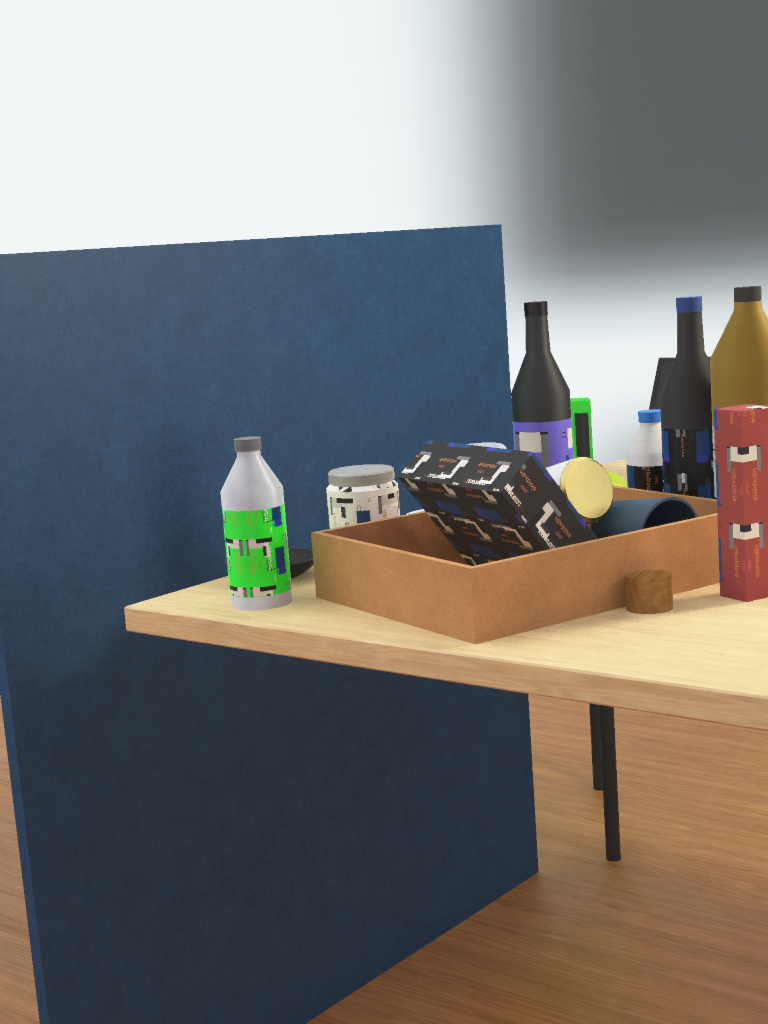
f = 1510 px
the point at column 364, row 1023/the bottle @ column 255, row 532 farther from lens: The point at column 364, row 1023
nearest to cam (the point at column 135, row 594|the box @ column 742, row 500): The box @ column 742, row 500
depth at the point at column 701, row 501: 6 feet
distance from camera to the cylinder @ column 649, row 591: 5 feet
the point at column 248, row 301 depth (from camera): 7 feet
the point at column 654, row 597 distance to camera: 5 feet
the point at column 221, row 561 observed depth: 7 feet
the point at column 402, row 282 depth estimate: 8 feet
